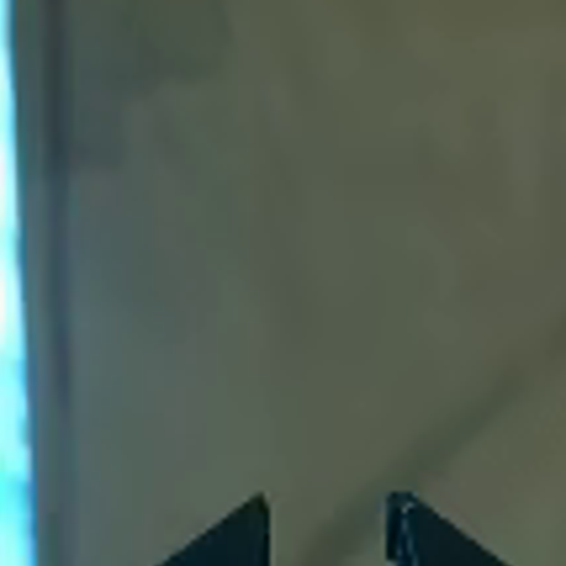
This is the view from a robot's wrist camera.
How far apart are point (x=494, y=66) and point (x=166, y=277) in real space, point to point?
115 millimeters
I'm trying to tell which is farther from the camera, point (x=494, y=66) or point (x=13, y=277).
Point (x=494, y=66)
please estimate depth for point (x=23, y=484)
298 millimeters
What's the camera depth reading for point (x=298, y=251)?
331 millimeters
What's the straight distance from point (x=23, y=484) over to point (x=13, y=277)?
49 millimeters
